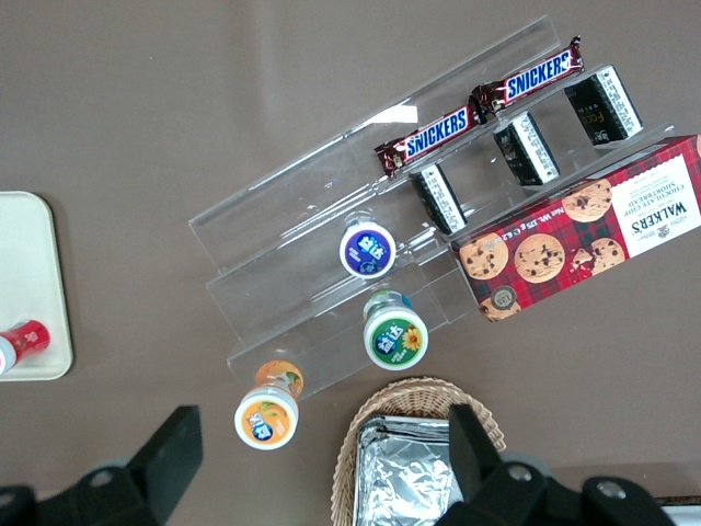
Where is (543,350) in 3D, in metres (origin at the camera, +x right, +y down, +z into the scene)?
(0.261, 0.126, 0.610)

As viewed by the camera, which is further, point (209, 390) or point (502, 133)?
point (209, 390)

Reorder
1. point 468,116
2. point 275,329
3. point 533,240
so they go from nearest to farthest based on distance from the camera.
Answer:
point 533,240 → point 468,116 → point 275,329

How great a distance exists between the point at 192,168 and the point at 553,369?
1.850 ft

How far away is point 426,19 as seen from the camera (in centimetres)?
53.5

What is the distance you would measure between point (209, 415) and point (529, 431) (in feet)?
1.52

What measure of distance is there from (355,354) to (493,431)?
240 millimetres

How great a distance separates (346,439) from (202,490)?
23.7cm

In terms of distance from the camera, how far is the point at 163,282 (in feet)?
1.93

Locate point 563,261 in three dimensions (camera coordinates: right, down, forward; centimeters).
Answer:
(18.5, 0.1, 39.1)

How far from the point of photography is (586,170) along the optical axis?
407 millimetres

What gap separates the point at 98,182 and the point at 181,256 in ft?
0.45

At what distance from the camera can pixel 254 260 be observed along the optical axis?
1.890 feet

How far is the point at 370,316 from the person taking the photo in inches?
14.91

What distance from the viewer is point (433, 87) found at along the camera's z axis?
545 mm

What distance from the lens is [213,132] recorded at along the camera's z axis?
55.5cm

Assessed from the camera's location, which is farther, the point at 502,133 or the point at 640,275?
the point at 640,275

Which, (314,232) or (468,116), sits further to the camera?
(314,232)

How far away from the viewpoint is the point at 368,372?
61.4cm

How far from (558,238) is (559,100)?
0.826ft

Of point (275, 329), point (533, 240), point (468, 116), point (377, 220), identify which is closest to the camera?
point (533, 240)

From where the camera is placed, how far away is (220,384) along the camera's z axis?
2.027 feet

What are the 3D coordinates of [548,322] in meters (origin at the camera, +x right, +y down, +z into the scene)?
(0.264, 0.087, 0.602)
